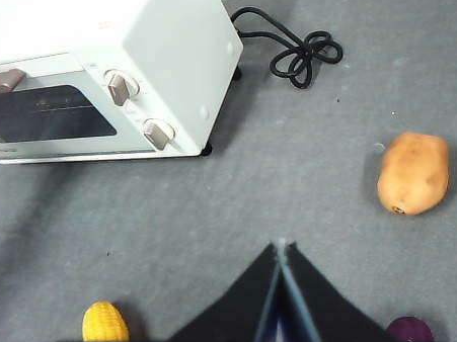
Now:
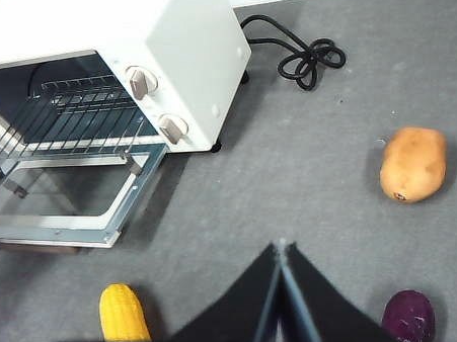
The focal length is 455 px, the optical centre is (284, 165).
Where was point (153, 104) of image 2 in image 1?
[136, 109]
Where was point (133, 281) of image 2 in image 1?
[118, 298]
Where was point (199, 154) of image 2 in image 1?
[188, 158]
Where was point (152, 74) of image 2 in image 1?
[132, 78]
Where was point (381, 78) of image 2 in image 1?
[380, 75]
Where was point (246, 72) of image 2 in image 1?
[238, 68]
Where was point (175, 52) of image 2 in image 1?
[156, 53]
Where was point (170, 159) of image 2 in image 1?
[158, 164]
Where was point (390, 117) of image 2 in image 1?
[390, 119]
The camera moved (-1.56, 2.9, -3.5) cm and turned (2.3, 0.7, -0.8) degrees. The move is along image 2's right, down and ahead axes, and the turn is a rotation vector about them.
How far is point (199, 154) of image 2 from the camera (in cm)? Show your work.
In image 1: (188, 158)
Lens distortion: small
Without the rotation = (188, 158) rotated by (-2.3, -0.7, 0.8) degrees = (182, 175)
Parallax in y = 175 - 154 = 21 px
Pixels from centre = 175 - 165 = 10 px
Depth = (focal length * move down - pixels from centre * move ahead) / parallax = (455 * 2.9 - 10 * (-3.5)) / 21 = (1319.5 - (-35)) / 21 = 1354.5 / 21 = 64.5 cm
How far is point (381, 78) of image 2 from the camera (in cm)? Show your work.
In image 1: (380, 75)
Lens distortion: small
Without the rotation = (380, 75) rotated by (-2.3, -0.7, 0.8) degrees = (375, 95)
Parallax in y = 95 - 78 = 17 px
Pixels from centre = 95 - 165 = -70 px
Depth = (focal length * move down - pixels from centre * move ahead) / parallax = (455 * 2.9 - (-70) * (-3.5)) / 17 = (1319.5 - 245) / 17 = 1074.5 / 17 = 63.2 cm
